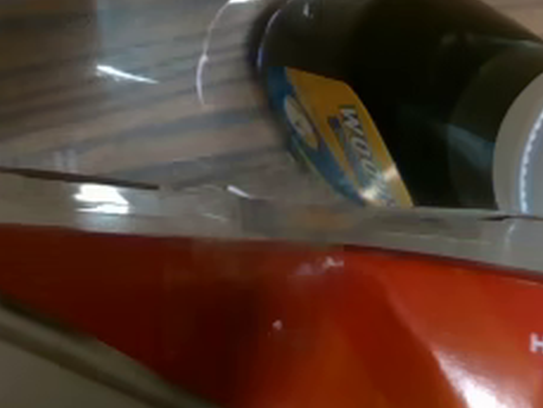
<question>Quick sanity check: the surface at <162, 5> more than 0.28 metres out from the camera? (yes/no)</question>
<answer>no</answer>
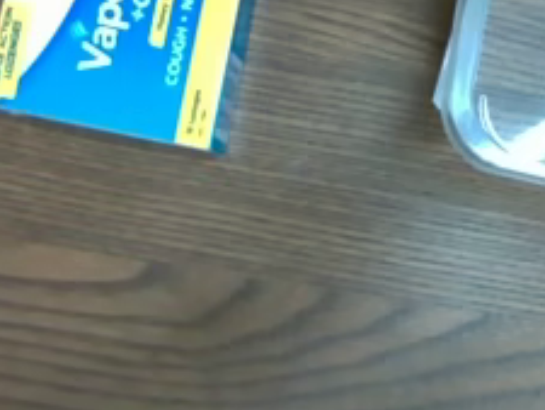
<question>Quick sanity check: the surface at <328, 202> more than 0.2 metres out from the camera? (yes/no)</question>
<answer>yes</answer>
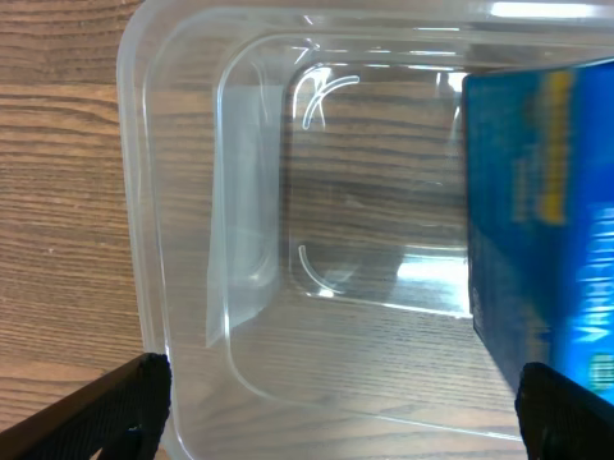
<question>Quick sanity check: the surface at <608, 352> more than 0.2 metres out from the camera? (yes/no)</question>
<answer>no</answer>
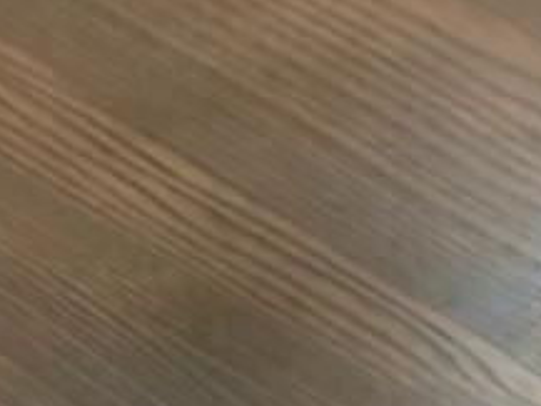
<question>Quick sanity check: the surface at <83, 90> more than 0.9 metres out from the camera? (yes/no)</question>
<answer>no</answer>
